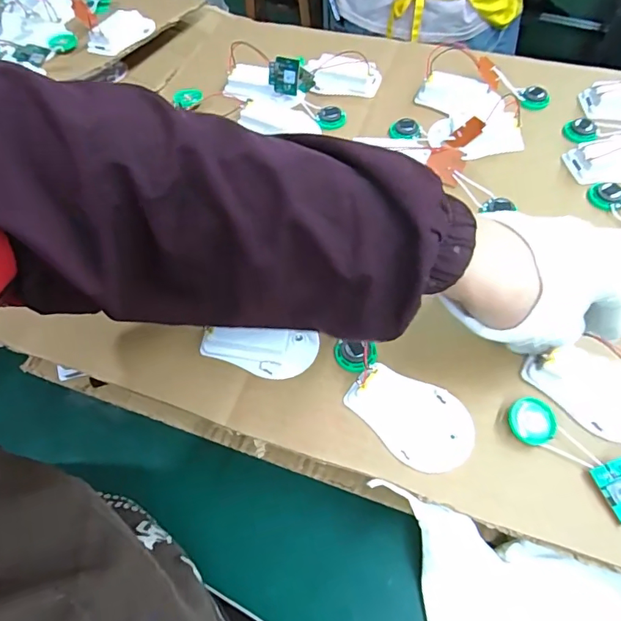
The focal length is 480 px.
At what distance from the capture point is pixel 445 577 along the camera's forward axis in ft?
1.01

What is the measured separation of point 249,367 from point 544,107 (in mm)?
362

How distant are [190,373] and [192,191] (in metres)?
0.17

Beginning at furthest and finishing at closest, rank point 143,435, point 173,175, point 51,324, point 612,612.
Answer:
point 143,435
point 51,324
point 612,612
point 173,175

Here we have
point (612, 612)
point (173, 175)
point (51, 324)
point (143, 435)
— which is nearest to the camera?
point (173, 175)

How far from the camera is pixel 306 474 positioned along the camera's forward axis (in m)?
0.36

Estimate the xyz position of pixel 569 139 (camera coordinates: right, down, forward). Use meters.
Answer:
(0.231, -0.152, 0.428)

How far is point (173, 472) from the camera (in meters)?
0.37

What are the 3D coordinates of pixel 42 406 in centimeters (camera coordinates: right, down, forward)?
(-22.1, 7.9, 39.7)

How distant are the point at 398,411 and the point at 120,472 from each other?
0.22m

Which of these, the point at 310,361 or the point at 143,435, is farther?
the point at 143,435

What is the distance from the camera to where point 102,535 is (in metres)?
0.22

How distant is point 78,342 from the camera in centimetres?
34.4

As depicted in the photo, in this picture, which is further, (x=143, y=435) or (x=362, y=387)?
(x=143, y=435)

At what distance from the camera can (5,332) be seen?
34.9 centimetres

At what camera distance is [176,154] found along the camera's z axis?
0.624ft

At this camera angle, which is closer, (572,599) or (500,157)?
(572,599)

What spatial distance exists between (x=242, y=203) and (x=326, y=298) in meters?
0.07

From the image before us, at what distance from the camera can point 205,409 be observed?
0.32 meters

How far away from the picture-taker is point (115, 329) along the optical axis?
0.35m

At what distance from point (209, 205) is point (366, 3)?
95.3 centimetres

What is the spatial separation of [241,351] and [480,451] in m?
0.17

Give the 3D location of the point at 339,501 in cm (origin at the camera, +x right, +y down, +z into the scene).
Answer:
(2.1, 13.9, 35.1)
